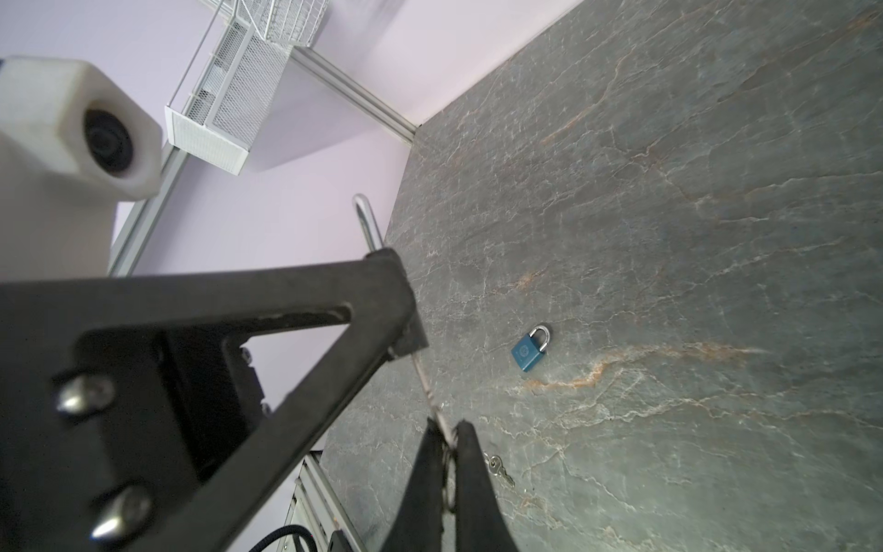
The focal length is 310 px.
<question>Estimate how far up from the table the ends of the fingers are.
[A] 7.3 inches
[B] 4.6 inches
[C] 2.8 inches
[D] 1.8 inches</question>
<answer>[A] 7.3 inches</answer>
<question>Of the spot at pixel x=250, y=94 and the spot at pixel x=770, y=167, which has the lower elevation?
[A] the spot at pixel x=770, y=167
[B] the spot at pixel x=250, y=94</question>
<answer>[A] the spot at pixel x=770, y=167</answer>
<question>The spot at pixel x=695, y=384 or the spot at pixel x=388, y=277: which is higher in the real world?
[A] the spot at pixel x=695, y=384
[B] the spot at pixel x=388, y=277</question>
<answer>[B] the spot at pixel x=388, y=277</answer>
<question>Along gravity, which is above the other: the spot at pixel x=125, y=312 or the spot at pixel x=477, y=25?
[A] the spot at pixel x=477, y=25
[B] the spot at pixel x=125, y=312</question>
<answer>[B] the spot at pixel x=125, y=312</answer>
